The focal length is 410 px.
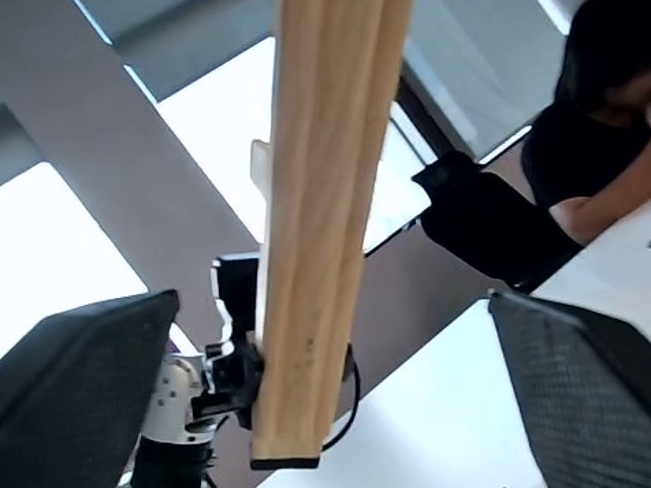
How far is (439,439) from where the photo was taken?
509 mm

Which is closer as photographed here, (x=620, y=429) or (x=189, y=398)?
(x=620, y=429)

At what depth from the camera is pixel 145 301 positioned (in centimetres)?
8.4

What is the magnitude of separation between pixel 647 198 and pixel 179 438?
3.158 feet

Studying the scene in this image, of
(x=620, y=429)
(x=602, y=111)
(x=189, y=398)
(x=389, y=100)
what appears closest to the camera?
(x=620, y=429)

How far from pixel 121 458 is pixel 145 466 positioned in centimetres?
30.8

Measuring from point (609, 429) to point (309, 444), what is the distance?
7.75 inches

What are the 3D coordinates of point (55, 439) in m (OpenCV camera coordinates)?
(-0.040, 0.029, 0.059)

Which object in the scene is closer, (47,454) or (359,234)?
(47,454)

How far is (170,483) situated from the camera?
326 millimetres

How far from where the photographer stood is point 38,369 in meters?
0.059

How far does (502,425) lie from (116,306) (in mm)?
491

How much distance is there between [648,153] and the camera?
0.875m

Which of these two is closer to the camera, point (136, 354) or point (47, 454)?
point (47, 454)

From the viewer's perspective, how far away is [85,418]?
0.065 meters

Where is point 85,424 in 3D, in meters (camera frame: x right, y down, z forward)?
(-0.039, 0.030, 0.065)

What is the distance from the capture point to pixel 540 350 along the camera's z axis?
0.076 m

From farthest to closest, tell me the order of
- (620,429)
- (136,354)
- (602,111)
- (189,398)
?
(602,111) → (189,398) → (136,354) → (620,429)

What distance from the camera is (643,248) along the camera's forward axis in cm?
66.7

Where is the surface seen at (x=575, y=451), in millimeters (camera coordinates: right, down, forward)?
(41, 34, 66)

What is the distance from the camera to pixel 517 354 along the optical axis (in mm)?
85

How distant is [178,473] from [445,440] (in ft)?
1.072

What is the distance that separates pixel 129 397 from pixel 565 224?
3.377 feet
